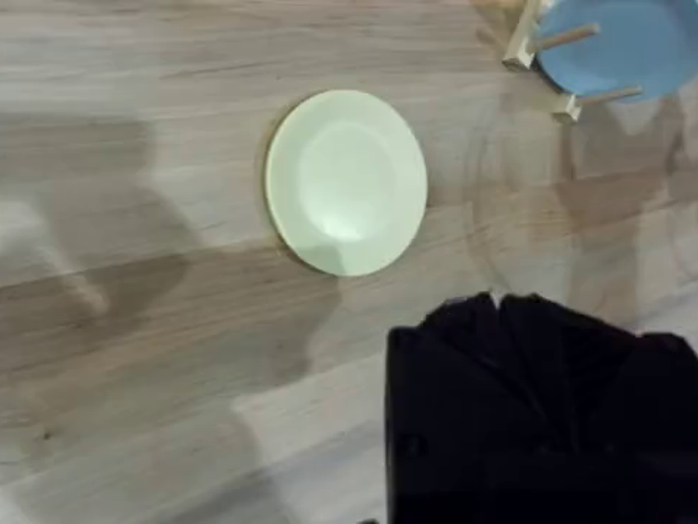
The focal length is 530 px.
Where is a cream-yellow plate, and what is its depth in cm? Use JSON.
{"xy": [345, 162], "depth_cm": 33.2}
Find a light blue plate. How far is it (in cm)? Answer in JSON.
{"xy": [649, 51], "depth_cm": 37.0}
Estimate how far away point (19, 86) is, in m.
0.24
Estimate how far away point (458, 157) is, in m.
0.39
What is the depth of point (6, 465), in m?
0.25
